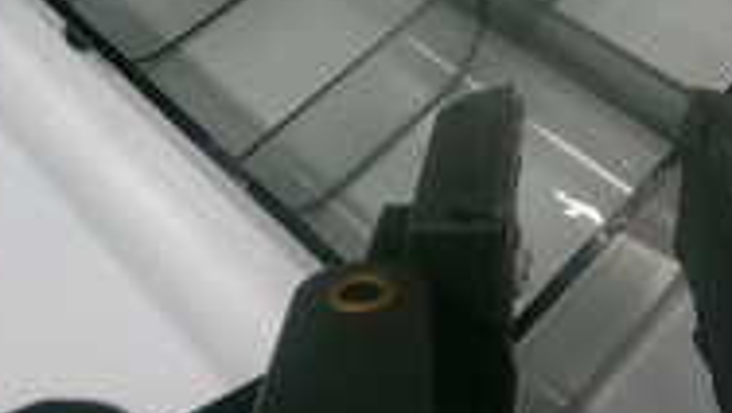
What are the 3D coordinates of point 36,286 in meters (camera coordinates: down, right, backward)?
(0.014, -0.060, -0.175)

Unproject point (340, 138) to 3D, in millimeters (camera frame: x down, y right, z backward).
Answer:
(-14, -4, -172)

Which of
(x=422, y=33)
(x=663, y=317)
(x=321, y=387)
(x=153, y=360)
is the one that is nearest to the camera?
(x=321, y=387)

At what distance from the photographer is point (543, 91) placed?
16.3 centimetres

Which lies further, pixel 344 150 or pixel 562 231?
pixel 344 150

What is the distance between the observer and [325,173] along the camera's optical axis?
168 mm

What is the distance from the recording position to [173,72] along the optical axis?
0.632ft

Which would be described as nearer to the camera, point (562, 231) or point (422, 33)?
point (562, 231)

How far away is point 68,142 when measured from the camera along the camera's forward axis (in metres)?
0.19

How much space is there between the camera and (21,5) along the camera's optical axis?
0.22 m

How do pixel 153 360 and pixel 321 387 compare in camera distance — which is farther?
pixel 153 360

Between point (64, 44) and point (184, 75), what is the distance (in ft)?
0.12

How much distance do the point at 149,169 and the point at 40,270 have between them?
0.03 meters

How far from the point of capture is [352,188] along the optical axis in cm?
16.5

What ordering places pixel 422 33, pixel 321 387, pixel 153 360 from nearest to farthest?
pixel 321 387 < pixel 153 360 < pixel 422 33

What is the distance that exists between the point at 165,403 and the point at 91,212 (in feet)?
0.15

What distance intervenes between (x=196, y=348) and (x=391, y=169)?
0.05 m

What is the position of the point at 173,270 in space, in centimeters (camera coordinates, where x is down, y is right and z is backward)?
(1.2, -3.5, -16.9)

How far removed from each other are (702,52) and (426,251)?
113 millimetres

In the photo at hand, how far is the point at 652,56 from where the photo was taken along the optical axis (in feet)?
0.54

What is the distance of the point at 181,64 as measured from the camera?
0.636ft

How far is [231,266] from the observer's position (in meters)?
0.17

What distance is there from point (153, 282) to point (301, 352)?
107 mm
